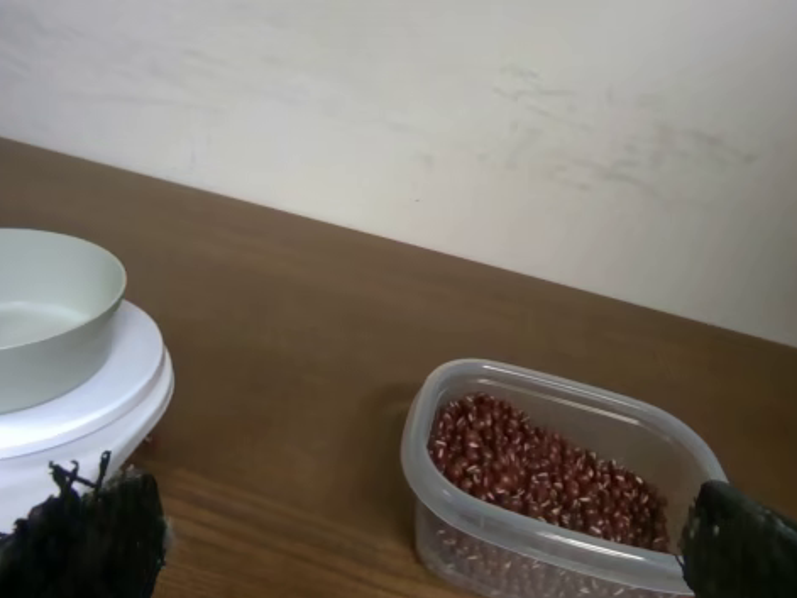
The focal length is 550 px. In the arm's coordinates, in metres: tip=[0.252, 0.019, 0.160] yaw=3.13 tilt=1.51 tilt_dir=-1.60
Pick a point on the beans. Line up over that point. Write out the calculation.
Beans: at (547, 471)
Spot straight below the gripper: below the picture
Gap right in the picture ≈ 0.083 m
Gap up in the picture ≈ 0.138 m
Picture right, in the arm's axes = (cos(yaw), sin(yaw)) = (cos(3.13), sin(3.13)) = (-1.000, 0.012)
Picture up, in the arm's axes = (-sin(yaw), cos(yaw)) = (-0.012, -1.000)
Move = gap right · picture right + gap up · picture up = 0.083 · (-1.000, 0.012) + 0.138 · (-0.012, -1.000) = (-0.085, -0.137) m
Target = tip + move = (0.252, 0.019) + (-0.085, -0.137) = (0.167, -0.118) m
Distance to move = √((-0.085)² + (-0.137)²) = 0.161 m
Lined up to begin with (within 0.02 m)? 0.161 ≥ 0.02, so no
